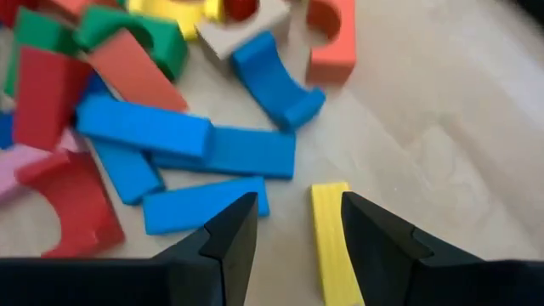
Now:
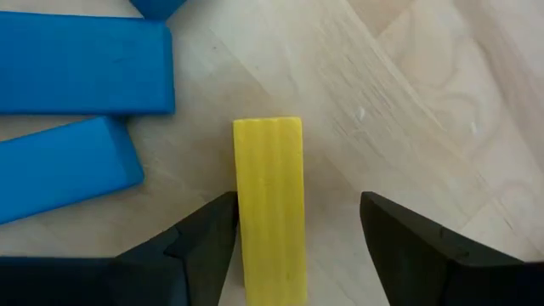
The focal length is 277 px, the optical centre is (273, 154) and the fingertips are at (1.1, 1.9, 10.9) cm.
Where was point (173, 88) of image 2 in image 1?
[295, 165]
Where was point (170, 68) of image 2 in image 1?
[293, 155]
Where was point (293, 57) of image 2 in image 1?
[356, 156]
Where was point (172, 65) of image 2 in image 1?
[294, 154]
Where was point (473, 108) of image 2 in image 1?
[472, 194]
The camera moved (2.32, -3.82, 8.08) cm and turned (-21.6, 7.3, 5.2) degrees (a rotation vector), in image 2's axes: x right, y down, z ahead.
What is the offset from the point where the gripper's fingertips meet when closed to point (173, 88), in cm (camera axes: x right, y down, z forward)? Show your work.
Match in image 1: (295, 165)
Lens distortion: small
Corrected for the turn = (295, 165) rotated by (21.6, -7.3, -5.2) degrees = (255, 56)
Parallax in x = 255 - 173 = 82 px
Pixels from centre = 255 - 273 = -18 px
Depth = (focal length × move right - pixels from centre × move ahead) / parallax = (277 × 2.32 - (-18) × 8.08) / 82 = (642.64 - (-145.44)) / 82 = 788.08 / 82 = 9.6 cm
Right of the camera = (x - centre x) × depth / focal length = (173 - 273) × 9.6 / 277 = -3.5 cm
Down from the camera = (y - centre y) × depth / focal length = (88 - 154) × 9.6 / 277 = -2.3 cm
From the fingertips = (right, down, depth) - fingertips = (-3.5, -2.3, 9.6) - (1.1, 1.9, 10.9) = (-4.6, -4.2, -1.3) cm
Would closing now pinch that exact spot? no
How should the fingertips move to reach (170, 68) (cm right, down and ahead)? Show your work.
Match in image 1: (293, 155)
Lens distortion: small
Corrected for the turn = (293, 155) rotated by (21.6, -7.3, -5.2) degrees = (252, 45)
Parallax in x = 252 - 170 = 82 px
Pixels from centre = 252 - 273 = -21 px
Depth = (focal length × move right - pixels from centre × move ahead) / parallax = (277 × 2.32 - (-21) × 8.08) / 82 = (642.64 - (-169.68)) / 82 = 812.32 / 82 = 9.9 cm
Right of the camera = (x - centre x) × depth / focal length = (170 - 273) × 9.9 / 277 = -3.7 cm
Down from the camera = (y - centre y) × depth / focal length = (68 - 154) × 9.9 / 277 = -3.1 cm
From the fingertips = (right, down, depth) - fingertips = (-3.7, -3.1, 9.9) - (1.1, 1.9, 10.9) = (-4.8, -5.0, -1.0) cm
Would closing now pinch that exact spot? no
